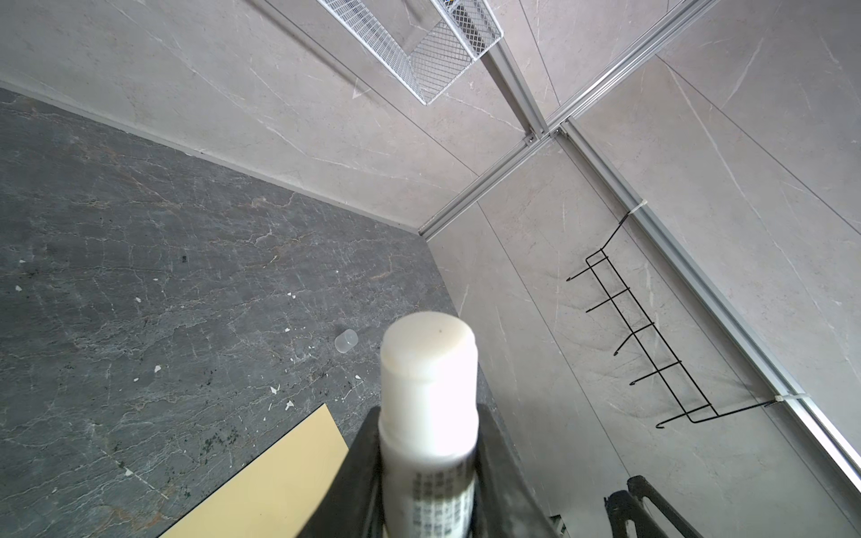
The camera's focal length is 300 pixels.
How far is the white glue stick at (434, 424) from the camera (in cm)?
7.0
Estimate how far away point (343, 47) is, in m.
0.438
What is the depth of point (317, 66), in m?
0.444
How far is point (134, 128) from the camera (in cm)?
38.7
